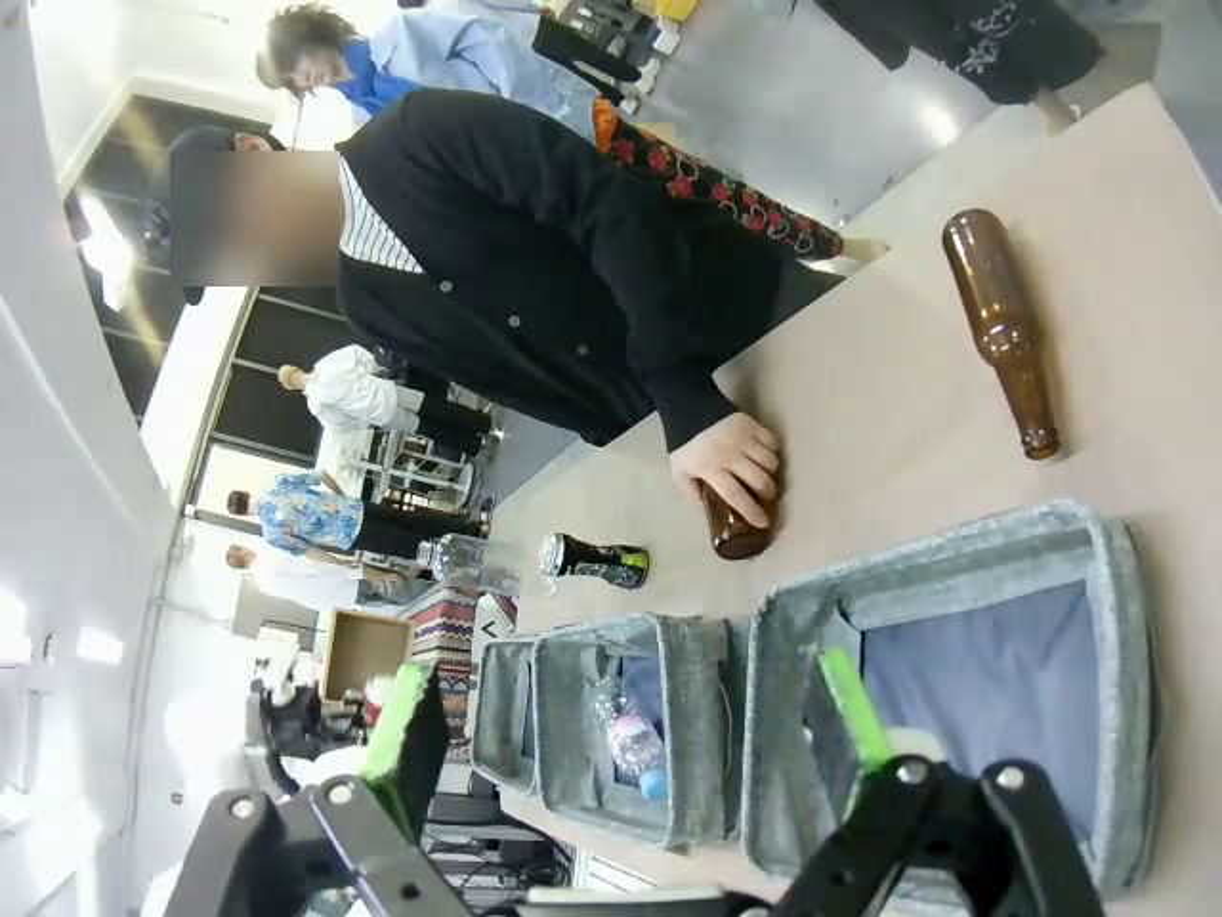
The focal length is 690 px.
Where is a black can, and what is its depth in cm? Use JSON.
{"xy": [592, 562], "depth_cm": 82.5}
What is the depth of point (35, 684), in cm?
242.4
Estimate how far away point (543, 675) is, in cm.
81.5
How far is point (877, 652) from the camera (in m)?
0.49
